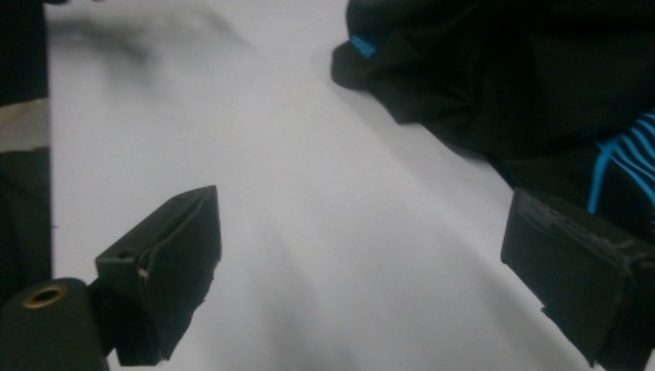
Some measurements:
I need to know if the garment at (512,79) is closer than 30 cm to the camera. (Y/N)
It may not be in the frame, in which case answer unknown.
=> Y
Check whether the distance from the camera to the point at (229,181) is below 37 cm. (Y/N)
=> Y
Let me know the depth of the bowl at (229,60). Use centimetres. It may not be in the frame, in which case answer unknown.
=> unknown
